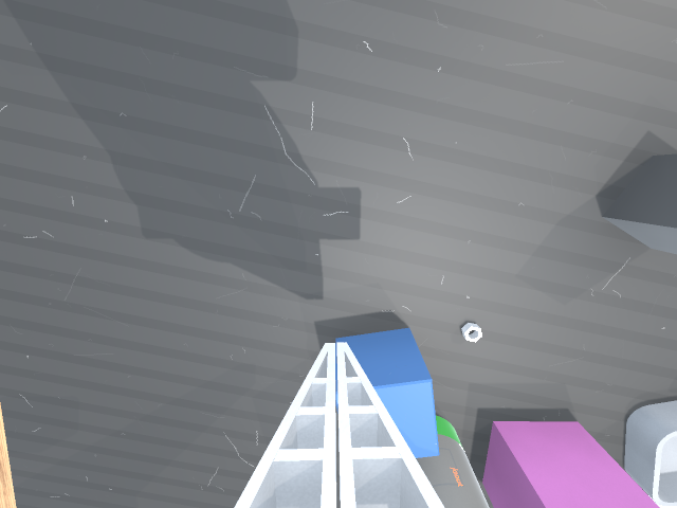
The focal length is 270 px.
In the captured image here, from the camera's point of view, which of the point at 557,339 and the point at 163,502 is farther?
the point at 163,502

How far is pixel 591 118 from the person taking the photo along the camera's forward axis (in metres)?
0.14

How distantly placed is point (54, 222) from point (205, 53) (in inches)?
5.06

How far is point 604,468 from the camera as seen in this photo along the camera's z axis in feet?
0.51

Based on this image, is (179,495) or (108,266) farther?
(179,495)

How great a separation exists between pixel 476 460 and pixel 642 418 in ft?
0.36

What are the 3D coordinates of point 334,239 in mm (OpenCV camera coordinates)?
(-2, -8, 156)

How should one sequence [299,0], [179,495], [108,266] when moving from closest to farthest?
1. [299,0]
2. [108,266]
3. [179,495]

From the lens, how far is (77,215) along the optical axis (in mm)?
155

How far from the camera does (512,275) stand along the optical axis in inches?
6.26

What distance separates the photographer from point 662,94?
13.3cm

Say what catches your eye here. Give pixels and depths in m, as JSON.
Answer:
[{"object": "nut", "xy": [474, 334], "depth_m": 0.168}, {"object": "cube", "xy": [555, 469], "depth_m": 0.156}]

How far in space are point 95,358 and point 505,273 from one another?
265 mm

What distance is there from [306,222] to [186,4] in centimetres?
11.4

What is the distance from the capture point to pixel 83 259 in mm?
162

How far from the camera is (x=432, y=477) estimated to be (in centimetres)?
14.9

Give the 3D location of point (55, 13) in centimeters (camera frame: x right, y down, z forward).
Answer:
(-13.4, -11.4, 12.9)

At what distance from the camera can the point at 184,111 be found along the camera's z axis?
0.14 meters
